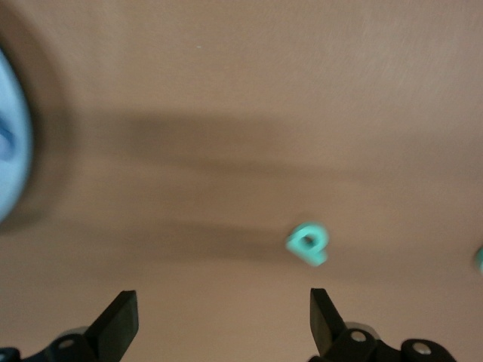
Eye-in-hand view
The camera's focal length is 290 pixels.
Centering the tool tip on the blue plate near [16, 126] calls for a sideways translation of 151 millimeters to the left.
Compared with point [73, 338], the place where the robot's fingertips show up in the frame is higher.
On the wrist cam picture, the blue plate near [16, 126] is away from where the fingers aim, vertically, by 99 millimeters up.
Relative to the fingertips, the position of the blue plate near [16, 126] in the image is higher.
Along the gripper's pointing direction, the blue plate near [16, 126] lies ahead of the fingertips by 50 millimeters.
